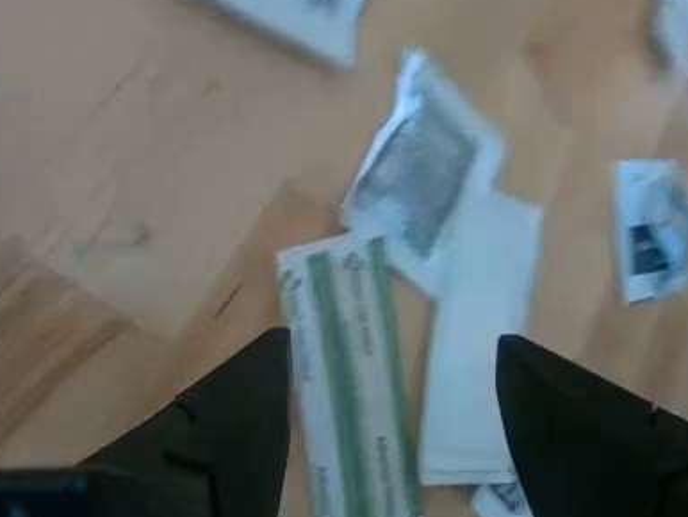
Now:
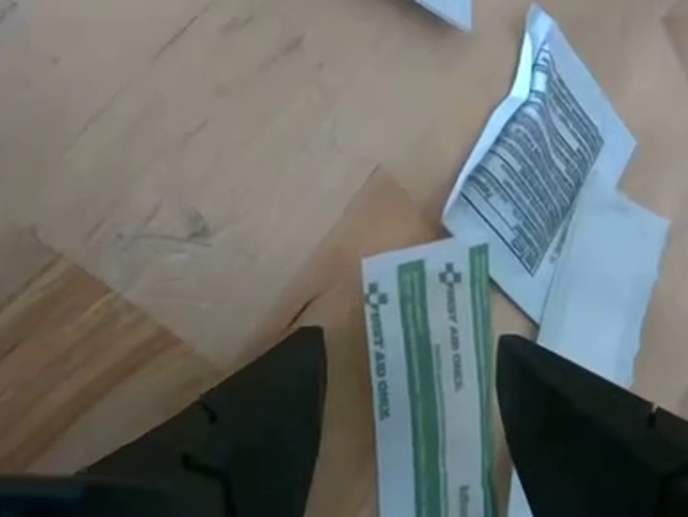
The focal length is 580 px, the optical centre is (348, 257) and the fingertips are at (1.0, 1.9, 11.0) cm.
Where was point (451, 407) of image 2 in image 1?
[363, 371]
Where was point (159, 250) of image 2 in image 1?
[112, 253]
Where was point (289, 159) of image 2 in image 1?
[212, 177]
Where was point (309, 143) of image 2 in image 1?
[227, 164]
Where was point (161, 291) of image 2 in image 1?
[115, 285]
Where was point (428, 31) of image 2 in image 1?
[319, 69]
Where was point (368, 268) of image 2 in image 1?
[282, 259]
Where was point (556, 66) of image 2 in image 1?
[431, 91]
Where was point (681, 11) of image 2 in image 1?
[537, 39]
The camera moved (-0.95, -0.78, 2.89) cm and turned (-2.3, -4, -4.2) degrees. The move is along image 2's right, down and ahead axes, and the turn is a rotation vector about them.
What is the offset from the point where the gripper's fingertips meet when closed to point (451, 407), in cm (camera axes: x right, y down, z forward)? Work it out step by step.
Match in image 1: (363, 371)
Lens distortion: small
With the camera's turn undone = (363, 371) rotated by (2.3, 4, 4.2) degrees = (396, 350)
Parallax in y = 350 − 407 = -57 px
Pixels from centre = 350 − 257 = 93 px
Depth = (focal length × move down − pixels from centre × move ahead) / parallax = (580 × (-0.78) − 93 × 2.89) / (-57) = (-452.4 − 268.77) / (-57) = -721.17 / (-57) = 12.7 cm
Right of the camera = (x − centre x) × depth / focal length = (451 − 348) × 12.7 / 580 = 2.3 cm
Down from the camera = (y − centre y) × depth / focal length = (407 − 257) × 12.7 / 580 = 3.3 cm
Offset = (right, down, depth) − fingertips = (2.3, 3.3, 12.7) − (1.0, 1.9, 11.0) = (1.3, 1.4, 1.7) cm
Between the fingers? no
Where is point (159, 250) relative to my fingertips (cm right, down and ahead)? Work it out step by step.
Match in image 1: (112, 253)
Lens distortion: small
With the camera's turn undone = (112, 253) rotated by (2.3, 4, 4.2) degrees = (159, 215)
Parallax in y = 215 − 250 = -35 px
Pixels from centre = 215 − 257 = -42 px
Depth = (focal length × move down − pixels from centre × move ahead) / parallax = (580 × (-0.78) − (-42) × 2.89) / (-35) = (-452.4 − (-121.38)) / (-35) = -331.02 / (-35) = 9.5 cm
Right of the camera = (x − centre x) × depth / focal length = (159 − 348) × 9.5 / 580 = -3.1 cm
Down from the camera = (y − centre y) × depth / focal length = (250 − 257) × 9.5 / 580 = -0.1 cm
Offset = (right, down, depth) − fingertips = (-3.1, -0.1, 9.5) − (1.0, 1.9, 11.0) = (-4.1, -2.0, -1.5) cm
Between the fingers? no
